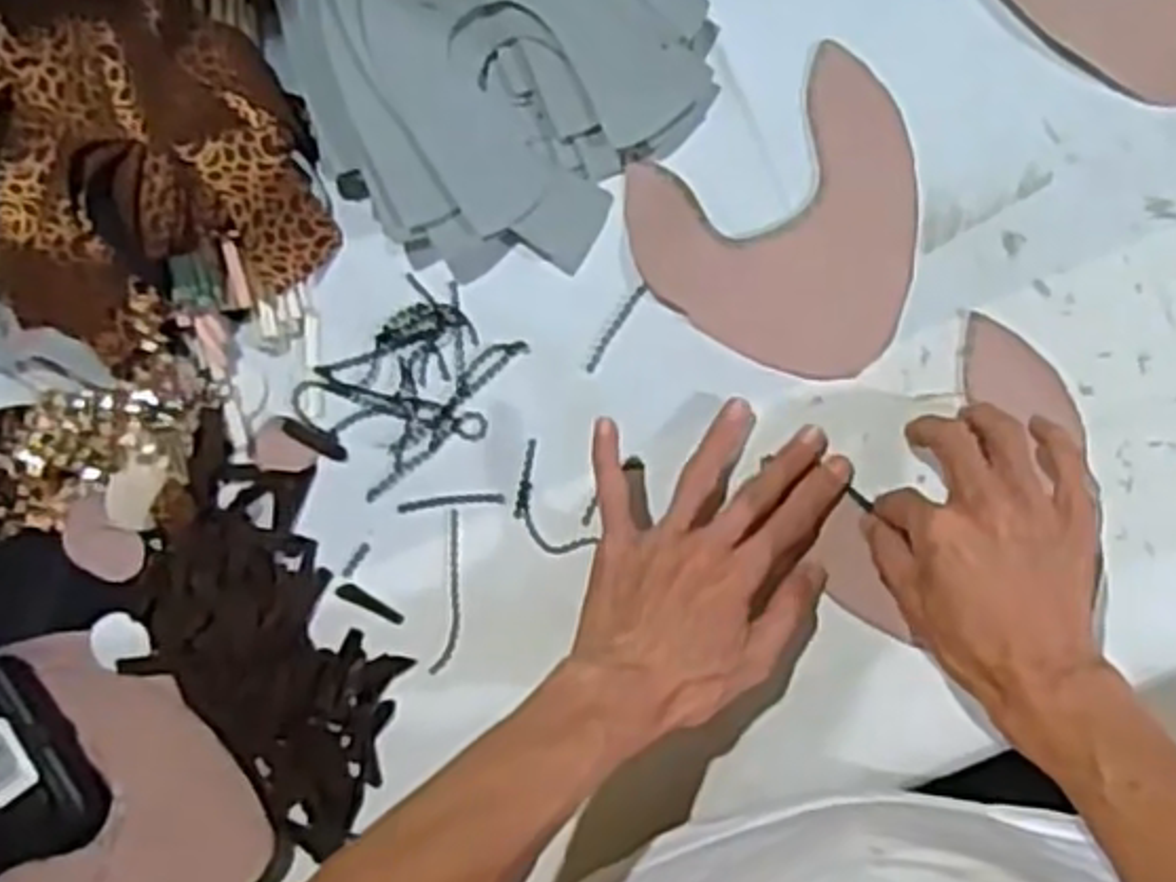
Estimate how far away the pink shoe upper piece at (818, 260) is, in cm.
65.9
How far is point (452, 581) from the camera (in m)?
0.667
